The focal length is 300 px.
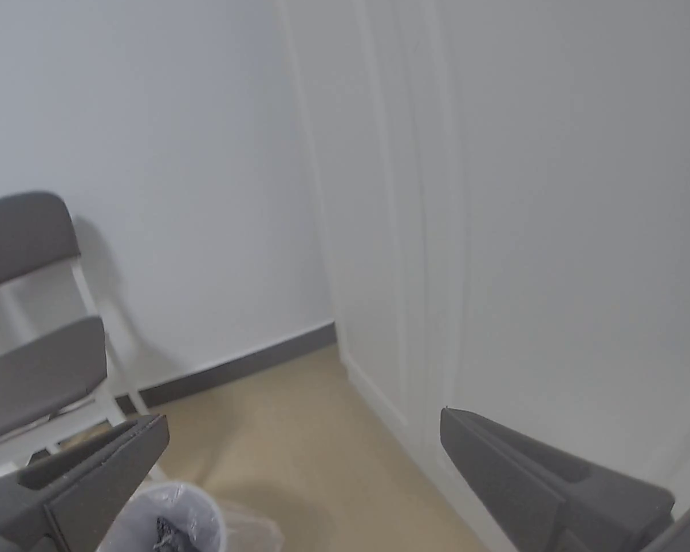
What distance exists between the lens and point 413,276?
0.439 metres

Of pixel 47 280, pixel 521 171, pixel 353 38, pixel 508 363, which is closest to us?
pixel 521 171

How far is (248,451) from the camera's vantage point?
0.718 meters

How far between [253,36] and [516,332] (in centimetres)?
95.3

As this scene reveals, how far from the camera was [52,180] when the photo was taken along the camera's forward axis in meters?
0.545

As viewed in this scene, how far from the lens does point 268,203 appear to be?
87.1 centimetres

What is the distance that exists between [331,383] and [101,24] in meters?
1.295

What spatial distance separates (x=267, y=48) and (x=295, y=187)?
438 mm

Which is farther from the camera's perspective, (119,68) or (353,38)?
(119,68)

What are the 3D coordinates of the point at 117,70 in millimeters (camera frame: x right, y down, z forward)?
(-592, -561, 543)

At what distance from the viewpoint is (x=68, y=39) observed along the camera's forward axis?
0.438 m

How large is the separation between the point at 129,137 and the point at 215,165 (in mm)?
256

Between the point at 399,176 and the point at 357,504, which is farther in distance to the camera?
the point at 357,504

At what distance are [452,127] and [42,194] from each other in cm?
87.7

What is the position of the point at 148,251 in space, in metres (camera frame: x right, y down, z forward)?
(-0.569, -0.070, 0.741)

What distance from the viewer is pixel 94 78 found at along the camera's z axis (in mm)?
519

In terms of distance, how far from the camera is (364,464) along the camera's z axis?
66.7 cm

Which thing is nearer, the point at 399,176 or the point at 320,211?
the point at 399,176

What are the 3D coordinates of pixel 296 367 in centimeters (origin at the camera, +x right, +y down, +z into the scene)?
(-17.2, 33.4, 104.5)

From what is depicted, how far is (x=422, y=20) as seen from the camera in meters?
0.251

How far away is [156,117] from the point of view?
0.640 metres

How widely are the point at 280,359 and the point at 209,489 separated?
52.4cm

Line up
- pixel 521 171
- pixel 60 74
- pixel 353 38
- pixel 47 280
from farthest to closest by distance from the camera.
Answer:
pixel 47 280 > pixel 60 74 > pixel 353 38 > pixel 521 171
